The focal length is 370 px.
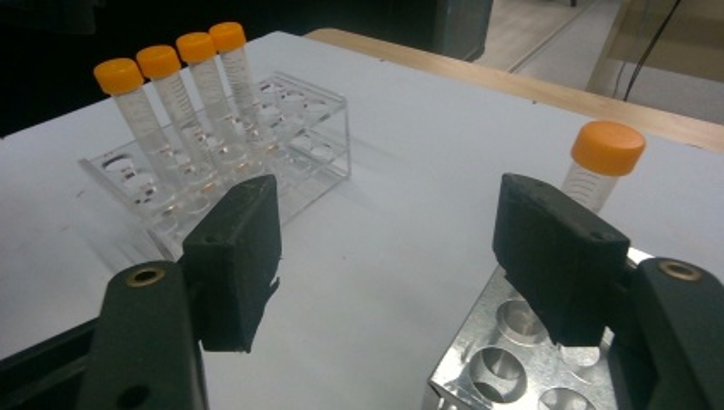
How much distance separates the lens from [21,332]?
21.9cm

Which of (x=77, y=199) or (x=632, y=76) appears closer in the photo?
(x=77, y=199)

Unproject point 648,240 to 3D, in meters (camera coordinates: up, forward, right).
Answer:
(-0.025, 0.257, 0.200)

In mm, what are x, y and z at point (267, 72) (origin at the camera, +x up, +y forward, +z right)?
(167, 469, -119)

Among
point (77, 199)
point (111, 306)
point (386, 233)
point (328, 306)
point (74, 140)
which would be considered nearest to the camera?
point (111, 306)

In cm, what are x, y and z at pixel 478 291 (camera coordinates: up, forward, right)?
(-5.4, 23.2, 7.3)

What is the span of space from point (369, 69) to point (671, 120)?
34.4 centimetres

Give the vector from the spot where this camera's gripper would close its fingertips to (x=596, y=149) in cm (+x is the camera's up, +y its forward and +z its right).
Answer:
(2.6, 1.5, 7.2)

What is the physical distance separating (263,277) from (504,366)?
8.9 centimetres

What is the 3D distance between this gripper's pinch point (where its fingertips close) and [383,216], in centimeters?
16.9

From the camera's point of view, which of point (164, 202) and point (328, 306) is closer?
point (164, 202)

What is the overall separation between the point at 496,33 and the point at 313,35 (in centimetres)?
224.7

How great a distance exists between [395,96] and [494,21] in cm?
265.8

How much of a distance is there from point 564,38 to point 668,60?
136.9cm

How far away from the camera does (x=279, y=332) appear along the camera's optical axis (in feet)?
0.706

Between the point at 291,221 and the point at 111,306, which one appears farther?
the point at 291,221

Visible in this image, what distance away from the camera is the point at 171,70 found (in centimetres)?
21.4

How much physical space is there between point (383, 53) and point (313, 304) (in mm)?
434

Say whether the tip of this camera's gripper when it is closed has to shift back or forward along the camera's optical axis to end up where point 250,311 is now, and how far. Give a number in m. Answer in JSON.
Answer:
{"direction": "back", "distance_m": 0.034}

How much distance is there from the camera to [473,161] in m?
0.327

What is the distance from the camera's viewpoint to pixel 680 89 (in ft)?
5.885

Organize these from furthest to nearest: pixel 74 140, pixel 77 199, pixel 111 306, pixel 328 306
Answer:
pixel 74 140 > pixel 77 199 > pixel 328 306 > pixel 111 306

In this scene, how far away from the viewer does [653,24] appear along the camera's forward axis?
1.174 m

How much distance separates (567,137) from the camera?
0.350m

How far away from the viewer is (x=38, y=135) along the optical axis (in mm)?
374

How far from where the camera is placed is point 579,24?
2.565 meters

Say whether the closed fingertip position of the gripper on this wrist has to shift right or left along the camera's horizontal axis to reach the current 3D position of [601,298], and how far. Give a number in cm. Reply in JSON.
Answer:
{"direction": "right", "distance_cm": 3.9}
